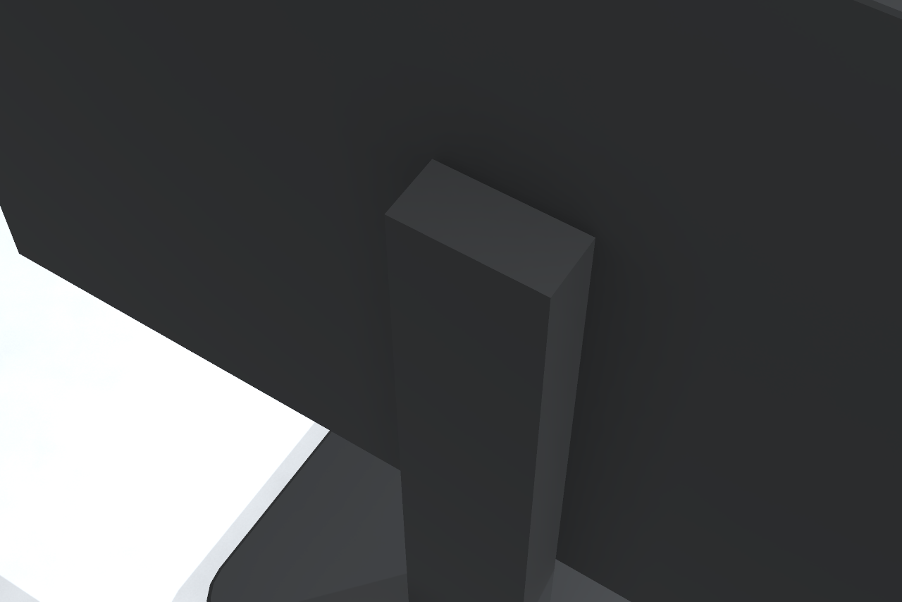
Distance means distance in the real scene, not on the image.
The Euclidean distance from point (876, 145) to point (592, 519) measures 0.24 meters.
From the lens, point (66, 173) is about 0.58 meters away.
Relative to the camera, point (354, 522) sits at a depth of 0.66 meters.
Of point (45, 120) and point (719, 321), the lower depth value goes to point (719, 321).
The depth of point (896, 570) is 0.45 meters.
Straight-line distance, point (66, 173) to point (719, 321): 0.29 meters.
From the viewpoint of this photo, point (876, 145) is 0.33 meters away.
